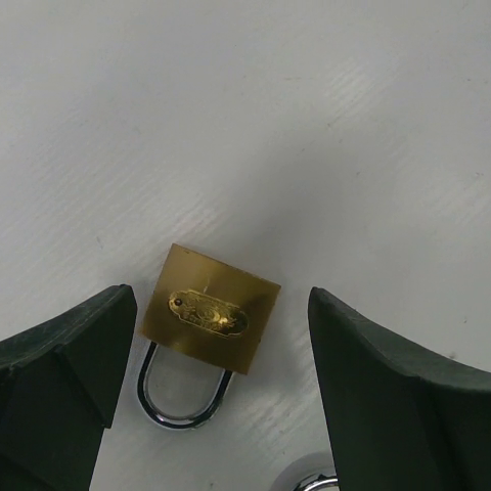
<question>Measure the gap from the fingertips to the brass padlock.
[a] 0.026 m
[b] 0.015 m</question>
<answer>b</answer>
